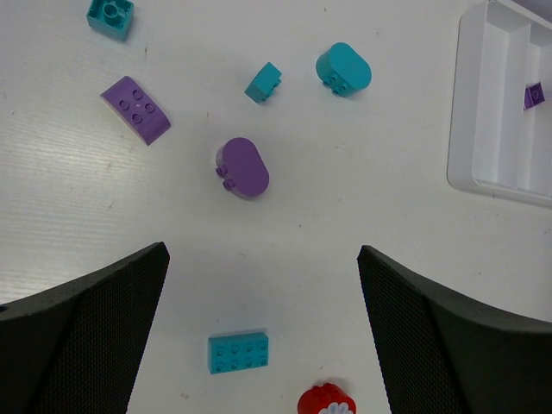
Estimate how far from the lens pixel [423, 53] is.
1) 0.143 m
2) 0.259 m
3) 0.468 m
3) 0.468 m
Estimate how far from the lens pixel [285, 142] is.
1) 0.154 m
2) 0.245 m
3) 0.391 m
3) 0.391 m
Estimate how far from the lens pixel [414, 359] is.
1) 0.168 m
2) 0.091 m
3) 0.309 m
2) 0.091 m
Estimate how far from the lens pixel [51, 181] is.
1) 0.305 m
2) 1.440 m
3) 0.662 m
1) 0.305 m
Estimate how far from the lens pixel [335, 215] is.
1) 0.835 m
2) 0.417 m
2) 0.417 m
